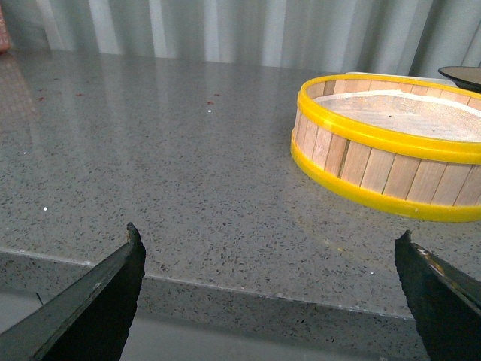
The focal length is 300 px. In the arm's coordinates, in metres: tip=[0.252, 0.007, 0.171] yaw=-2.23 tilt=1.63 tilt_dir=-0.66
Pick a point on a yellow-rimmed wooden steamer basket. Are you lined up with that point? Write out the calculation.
Yellow-rimmed wooden steamer basket: at (408, 173)
Spot straight below the gripper: below the picture
Error right in the picture ≈ 0.119 m
Error up in the picture ≈ 0.124 m
Picture right, in the arm's axes = (cos(yaw), sin(yaw)) = (cos(-2.23), sin(-2.23)) = (-0.612, -0.790)
Picture up, in the arm's axes = (-sin(yaw), cos(yaw)) = (0.790, -0.612)
Move = error right × picture right + error up × picture up = 0.119 × (-0.612, -0.790) + 0.124 × (0.790, -0.612) = (0.025, -0.170) m
Goal = tip + move = (0.252, 0.007) + (0.025, -0.170) = (0.277, -0.163) m
Distance to move = √(0.025² + (-0.170)²) = 0.172 m
Lined up (within 0.02 m)? 0.172 ≥ 0.02, so no
